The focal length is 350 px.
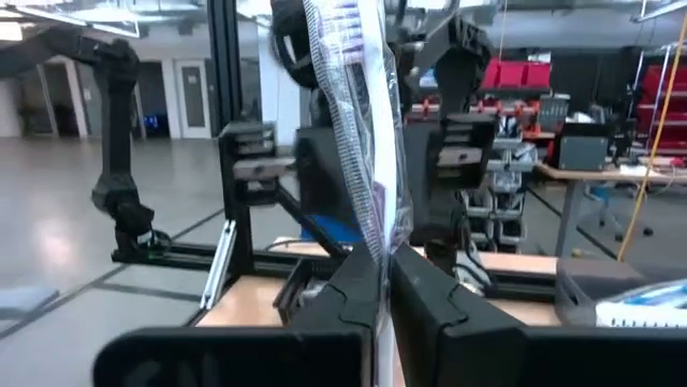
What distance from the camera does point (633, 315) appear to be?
40.1cm

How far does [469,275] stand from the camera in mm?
585

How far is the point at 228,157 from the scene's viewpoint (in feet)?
0.74

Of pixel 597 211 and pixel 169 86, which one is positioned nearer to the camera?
pixel 597 211

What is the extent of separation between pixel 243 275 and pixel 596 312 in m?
0.54

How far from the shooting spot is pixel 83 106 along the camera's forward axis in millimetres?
4746

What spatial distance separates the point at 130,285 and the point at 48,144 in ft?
13.85

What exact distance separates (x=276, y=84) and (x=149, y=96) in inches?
76.39

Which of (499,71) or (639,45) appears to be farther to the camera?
(639,45)

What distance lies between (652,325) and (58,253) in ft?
11.02

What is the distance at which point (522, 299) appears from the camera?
0.56 meters

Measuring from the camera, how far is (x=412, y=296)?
0.07 m

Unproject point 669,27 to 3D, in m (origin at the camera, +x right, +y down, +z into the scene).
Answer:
(3.579, -1.845, 3.801)

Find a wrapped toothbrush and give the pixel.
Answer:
[360,129]

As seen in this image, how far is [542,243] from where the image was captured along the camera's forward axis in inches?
102.81

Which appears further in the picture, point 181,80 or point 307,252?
point 181,80

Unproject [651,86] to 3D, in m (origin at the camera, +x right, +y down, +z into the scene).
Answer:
(3.098, -1.094, 3.473)

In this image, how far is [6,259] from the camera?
2.47 m
